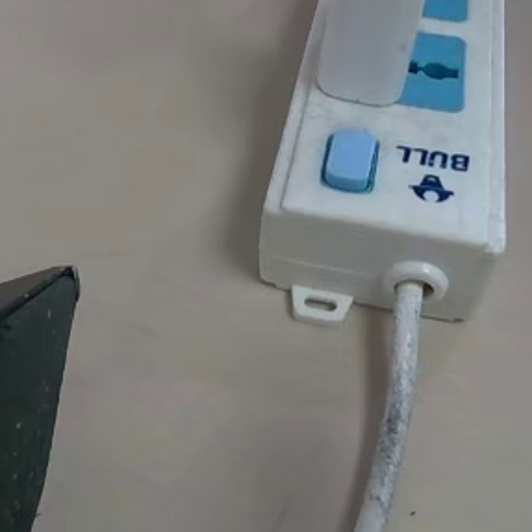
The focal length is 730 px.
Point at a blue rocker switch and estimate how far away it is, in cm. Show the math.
Position in the image: (349, 162)
Endpoints: (325, 161), (375, 161)
Size in pixels = 375 - 325 = 50 px
Real size ~ 1.2 cm
Distance from the camera = focal length * real size / size in pixels = 730 * 1.2 / 50 = 17.5 cm
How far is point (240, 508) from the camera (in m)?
0.160
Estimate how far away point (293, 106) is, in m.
0.193
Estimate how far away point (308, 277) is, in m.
0.188
